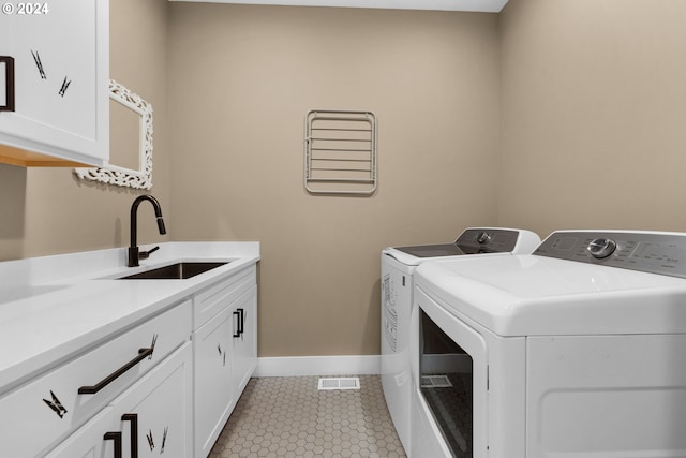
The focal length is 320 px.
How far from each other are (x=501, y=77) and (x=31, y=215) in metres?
2.80

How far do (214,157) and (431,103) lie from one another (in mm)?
1598

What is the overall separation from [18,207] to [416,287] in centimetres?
151

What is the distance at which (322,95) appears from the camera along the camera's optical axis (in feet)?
7.36

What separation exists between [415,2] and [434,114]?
0.76m

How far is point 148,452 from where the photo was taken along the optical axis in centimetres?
90

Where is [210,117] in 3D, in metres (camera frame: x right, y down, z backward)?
(-0.93, -0.78, -2.21)

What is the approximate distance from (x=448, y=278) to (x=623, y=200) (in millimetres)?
974

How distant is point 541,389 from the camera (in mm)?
653

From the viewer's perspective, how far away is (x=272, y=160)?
2232 millimetres

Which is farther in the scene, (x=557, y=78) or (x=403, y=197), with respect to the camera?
(x=403, y=197)

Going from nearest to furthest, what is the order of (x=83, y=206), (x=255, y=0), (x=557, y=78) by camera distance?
1. (x=83, y=206)
2. (x=557, y=78)
3. (x=255, y=0)

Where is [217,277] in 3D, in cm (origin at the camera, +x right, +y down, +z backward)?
(-55, 21, -137)

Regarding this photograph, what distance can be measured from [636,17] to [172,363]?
216cm

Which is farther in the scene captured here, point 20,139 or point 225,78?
point 225,78

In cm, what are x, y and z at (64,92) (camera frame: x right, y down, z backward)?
(-83, -41, -94)

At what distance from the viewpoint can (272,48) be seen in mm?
2221

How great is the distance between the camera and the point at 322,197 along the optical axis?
2252 mm

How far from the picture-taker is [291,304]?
226 centimetres

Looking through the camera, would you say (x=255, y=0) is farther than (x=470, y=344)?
Yes

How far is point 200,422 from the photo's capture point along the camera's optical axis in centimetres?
126

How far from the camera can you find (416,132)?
229 cm

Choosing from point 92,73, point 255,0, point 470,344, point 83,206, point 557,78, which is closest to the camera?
point 470,344
